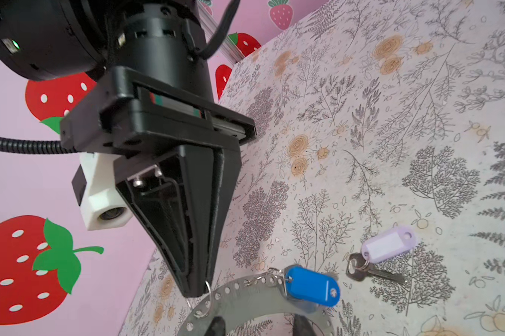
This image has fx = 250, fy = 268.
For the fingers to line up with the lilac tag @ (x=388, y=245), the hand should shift 12.2 cm right.
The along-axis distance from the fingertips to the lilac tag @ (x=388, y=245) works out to 12.3 cm.
